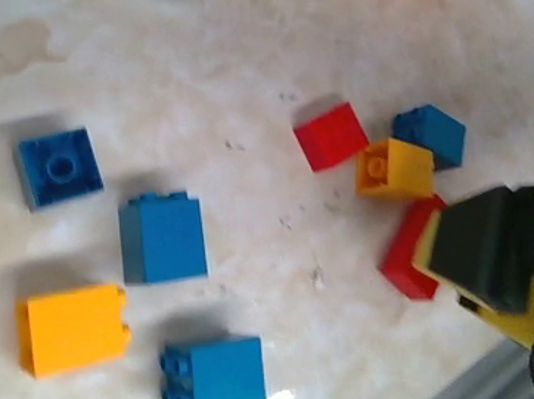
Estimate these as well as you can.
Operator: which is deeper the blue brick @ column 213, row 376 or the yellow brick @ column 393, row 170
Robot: the yellow brick
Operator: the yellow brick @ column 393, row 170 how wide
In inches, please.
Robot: 1.9 inches
